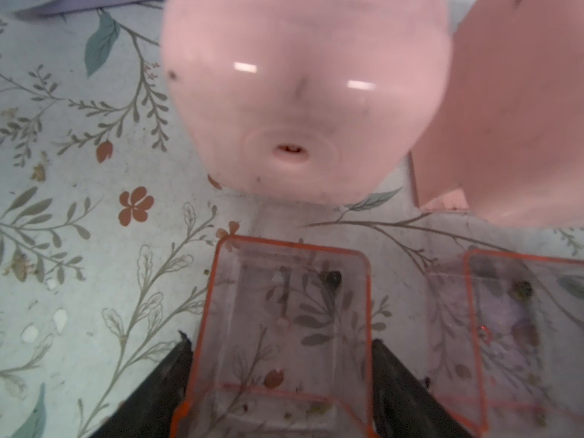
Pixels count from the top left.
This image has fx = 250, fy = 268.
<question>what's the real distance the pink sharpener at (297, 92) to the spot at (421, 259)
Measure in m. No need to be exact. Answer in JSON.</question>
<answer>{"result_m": 0.10}</answer>
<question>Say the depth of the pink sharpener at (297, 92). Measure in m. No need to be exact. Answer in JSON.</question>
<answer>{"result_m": 0.05}</answer>
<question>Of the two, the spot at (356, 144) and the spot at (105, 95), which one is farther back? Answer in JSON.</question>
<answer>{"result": "spot at (105, 95)"}</answer>
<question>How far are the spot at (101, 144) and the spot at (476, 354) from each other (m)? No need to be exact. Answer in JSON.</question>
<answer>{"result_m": 0.19}</answer>
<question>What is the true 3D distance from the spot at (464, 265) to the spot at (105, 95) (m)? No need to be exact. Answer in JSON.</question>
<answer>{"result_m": 0.19}</answer>
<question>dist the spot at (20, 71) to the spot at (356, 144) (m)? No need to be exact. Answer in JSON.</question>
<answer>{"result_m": 0.18}</answer>
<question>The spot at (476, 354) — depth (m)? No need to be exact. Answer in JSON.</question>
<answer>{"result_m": 0.11}</answer>
